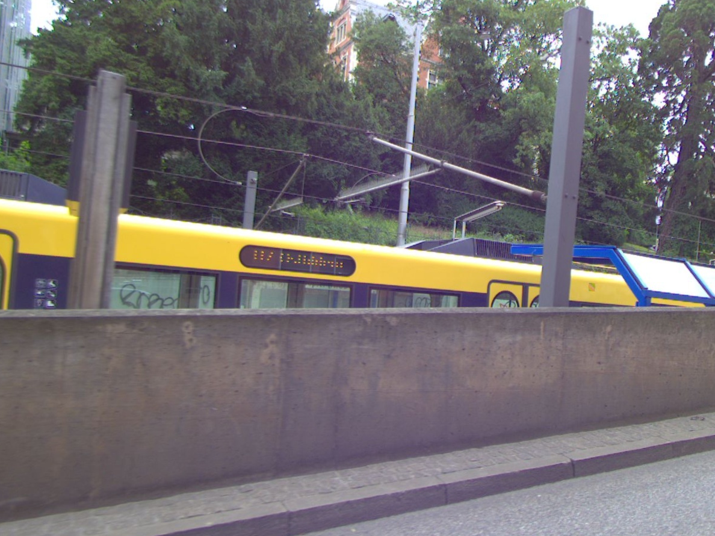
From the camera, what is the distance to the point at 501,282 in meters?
8.74

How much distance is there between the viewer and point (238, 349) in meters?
3.83

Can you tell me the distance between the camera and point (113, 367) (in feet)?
11.6

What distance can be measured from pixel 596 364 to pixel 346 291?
3.35m

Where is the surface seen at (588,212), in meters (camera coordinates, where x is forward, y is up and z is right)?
(41.40, 3.87, 16.72)

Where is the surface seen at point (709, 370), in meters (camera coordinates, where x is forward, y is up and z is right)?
(6.02, -1.06, 3.81)

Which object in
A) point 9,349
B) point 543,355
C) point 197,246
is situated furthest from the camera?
point 197,246

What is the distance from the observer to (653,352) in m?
5.59

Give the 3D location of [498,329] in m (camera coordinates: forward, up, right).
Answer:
(4.76, -0.48, 1.16)

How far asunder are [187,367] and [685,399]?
493 centimetres

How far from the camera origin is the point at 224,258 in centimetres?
704

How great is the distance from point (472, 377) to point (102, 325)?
2.63 metres

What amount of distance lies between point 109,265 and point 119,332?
1.45 ft

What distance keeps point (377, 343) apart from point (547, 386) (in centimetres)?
172

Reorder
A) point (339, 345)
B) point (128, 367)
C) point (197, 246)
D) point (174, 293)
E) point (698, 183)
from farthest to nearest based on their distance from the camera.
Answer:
point (698, 183) > point (174, 293) > point (197, 246) > point (339, 345) > point (128, 367)

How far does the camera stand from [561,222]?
5300 millimetres

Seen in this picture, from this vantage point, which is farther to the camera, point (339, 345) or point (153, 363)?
point (339, 345)

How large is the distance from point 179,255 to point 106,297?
3.26m

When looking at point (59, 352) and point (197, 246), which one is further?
point (197, 246)

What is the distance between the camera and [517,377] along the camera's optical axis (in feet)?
16.0

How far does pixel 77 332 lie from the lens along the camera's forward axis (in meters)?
3.46

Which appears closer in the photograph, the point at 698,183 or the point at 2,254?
the point at 2,254

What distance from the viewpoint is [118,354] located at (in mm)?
3569
